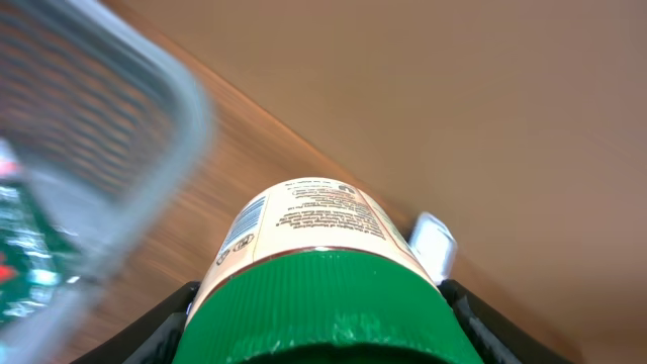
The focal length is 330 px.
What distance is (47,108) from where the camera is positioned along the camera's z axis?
462 mm

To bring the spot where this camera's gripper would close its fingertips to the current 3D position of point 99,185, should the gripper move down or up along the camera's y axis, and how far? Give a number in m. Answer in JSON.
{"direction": "up", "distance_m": 0.029}

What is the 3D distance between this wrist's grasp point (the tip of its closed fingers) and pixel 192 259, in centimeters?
44.0

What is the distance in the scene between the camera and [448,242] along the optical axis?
68.8cm

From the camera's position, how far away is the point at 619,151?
51.1 centimetres

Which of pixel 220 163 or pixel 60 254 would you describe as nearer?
pixel 60 254

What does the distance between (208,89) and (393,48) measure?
354mm

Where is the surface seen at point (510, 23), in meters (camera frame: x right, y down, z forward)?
(0.249, -0.213, 0.435)

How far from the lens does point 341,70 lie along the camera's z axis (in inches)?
22.57

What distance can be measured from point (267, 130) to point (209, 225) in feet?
0.77

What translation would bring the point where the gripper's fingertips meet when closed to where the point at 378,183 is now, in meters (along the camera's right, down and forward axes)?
(0.125, -0.031, 0.657)

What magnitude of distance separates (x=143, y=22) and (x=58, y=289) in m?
0.49

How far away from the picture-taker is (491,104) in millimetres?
529

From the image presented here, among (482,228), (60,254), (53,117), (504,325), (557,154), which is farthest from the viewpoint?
(482,228)

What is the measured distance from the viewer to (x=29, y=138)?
0.43 m

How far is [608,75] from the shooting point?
0.44 m

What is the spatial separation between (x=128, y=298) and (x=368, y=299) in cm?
46.1

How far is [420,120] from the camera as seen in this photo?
596 mm

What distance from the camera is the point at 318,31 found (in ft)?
1.75

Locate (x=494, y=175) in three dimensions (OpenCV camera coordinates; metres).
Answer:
(0.328, -0.014, 0.628)

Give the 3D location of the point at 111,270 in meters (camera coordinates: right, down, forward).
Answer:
(-0.276, 0.114, 0.422)

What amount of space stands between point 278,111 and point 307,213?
0.63 metres

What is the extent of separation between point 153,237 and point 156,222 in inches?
0.84

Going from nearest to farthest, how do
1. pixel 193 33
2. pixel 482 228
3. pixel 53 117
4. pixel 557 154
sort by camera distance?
pixel 53 117
pixel 557 154
pixel 193 33
pixel 482 228

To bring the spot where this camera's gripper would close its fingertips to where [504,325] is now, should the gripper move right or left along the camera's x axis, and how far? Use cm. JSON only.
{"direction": "right", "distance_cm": 3.7}

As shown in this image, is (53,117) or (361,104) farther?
(361,104)

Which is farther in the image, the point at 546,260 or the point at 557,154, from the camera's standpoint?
the point at 546,260
